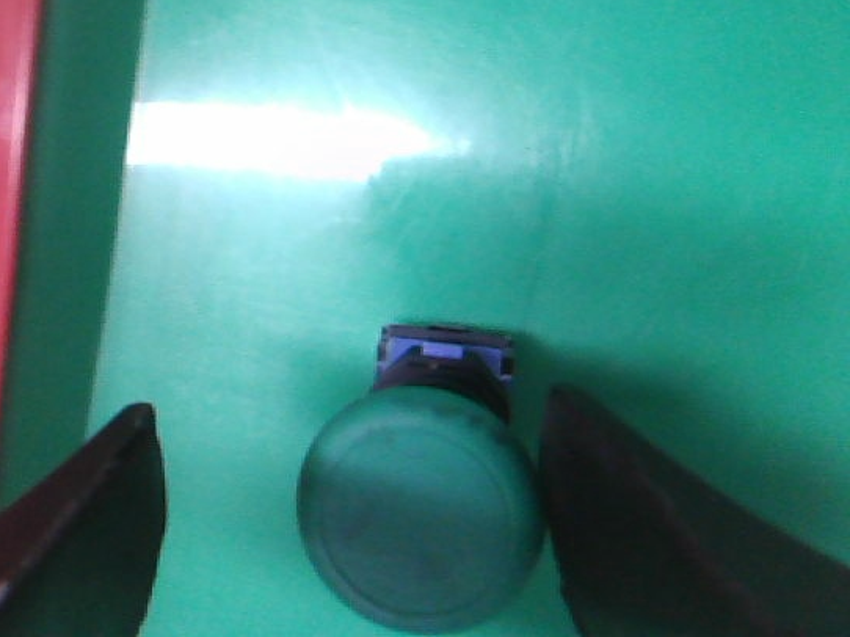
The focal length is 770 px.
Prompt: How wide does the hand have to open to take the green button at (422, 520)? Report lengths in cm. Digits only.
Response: 3.4

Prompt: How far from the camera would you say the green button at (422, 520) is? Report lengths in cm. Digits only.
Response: 10.8

